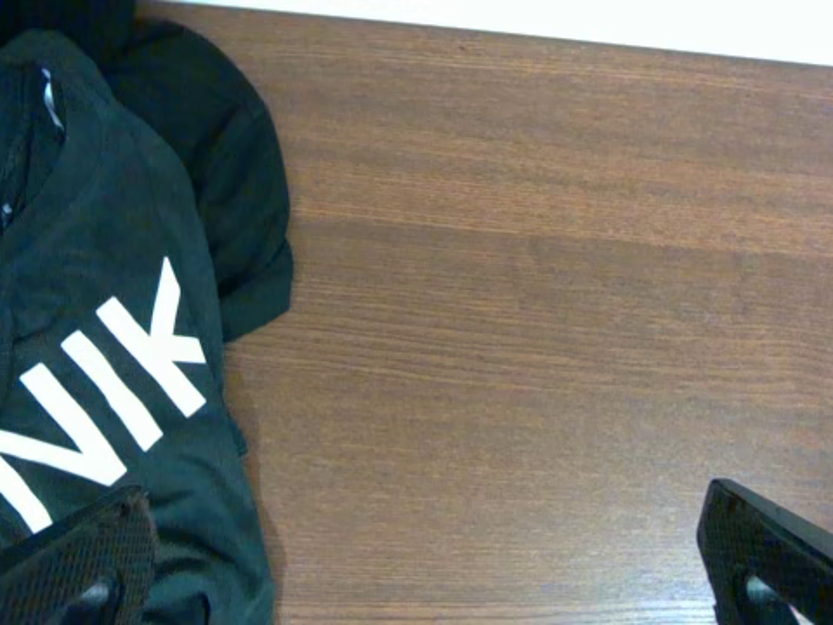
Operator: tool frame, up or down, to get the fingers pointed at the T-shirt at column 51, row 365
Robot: Down
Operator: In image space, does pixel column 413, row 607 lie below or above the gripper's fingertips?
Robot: Below
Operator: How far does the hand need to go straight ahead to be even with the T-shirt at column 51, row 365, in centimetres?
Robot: 21.6 centimetres
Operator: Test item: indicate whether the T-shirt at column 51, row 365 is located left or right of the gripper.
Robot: Left
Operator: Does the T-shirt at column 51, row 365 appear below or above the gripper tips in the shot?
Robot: Above
